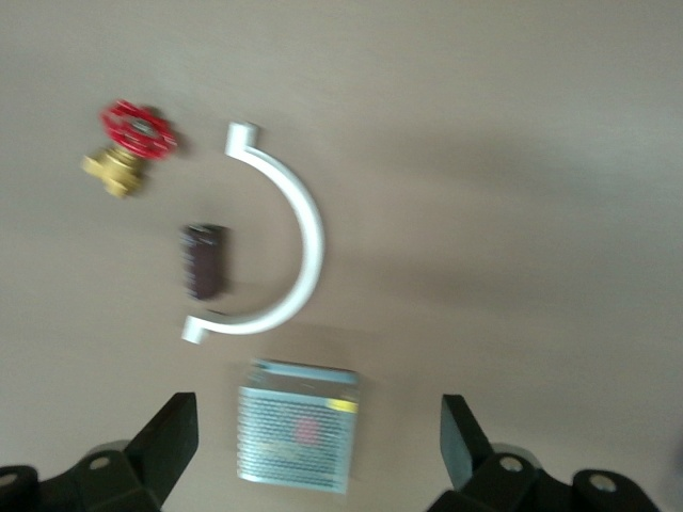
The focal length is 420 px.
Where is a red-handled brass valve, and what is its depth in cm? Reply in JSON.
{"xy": [141, 136], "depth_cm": 30.2}
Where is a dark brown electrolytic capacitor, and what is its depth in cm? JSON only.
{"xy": [203, 239], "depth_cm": 34.4}
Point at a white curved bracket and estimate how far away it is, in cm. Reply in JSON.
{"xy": [240, 144], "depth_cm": 31.6}
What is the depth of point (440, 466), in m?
0.427
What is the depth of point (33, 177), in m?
0.359
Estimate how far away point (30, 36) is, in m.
0.322
